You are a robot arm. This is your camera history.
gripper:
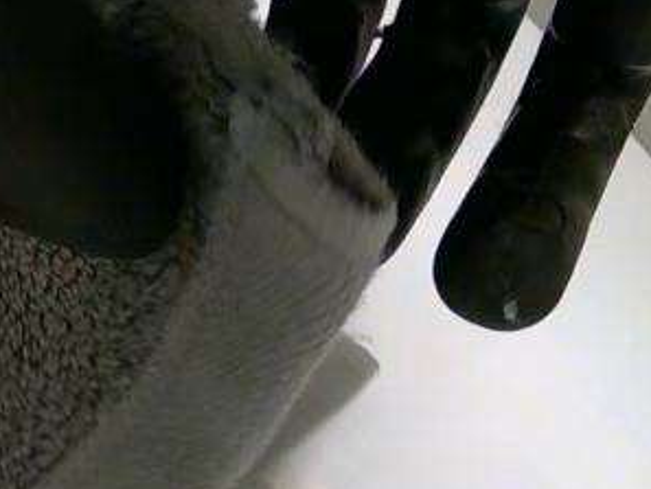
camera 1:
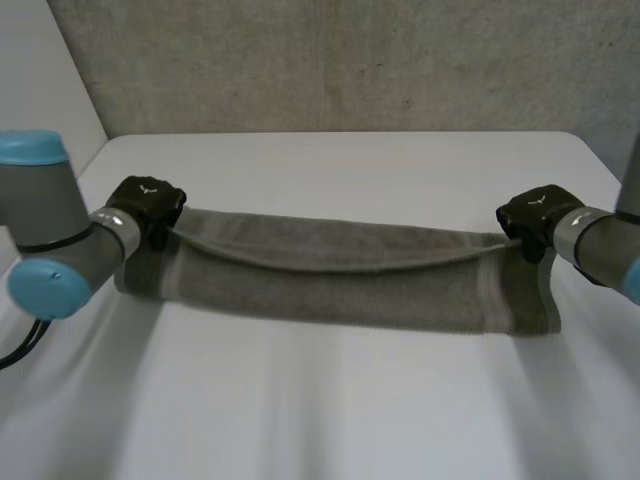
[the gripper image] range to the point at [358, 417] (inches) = 10
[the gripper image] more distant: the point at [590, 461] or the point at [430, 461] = point at [590, 461]
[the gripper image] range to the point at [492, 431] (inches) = 12
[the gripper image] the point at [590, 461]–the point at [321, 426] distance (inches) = 5
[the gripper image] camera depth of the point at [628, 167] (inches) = 22
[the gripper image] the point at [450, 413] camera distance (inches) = 11
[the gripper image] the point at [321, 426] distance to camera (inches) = 10
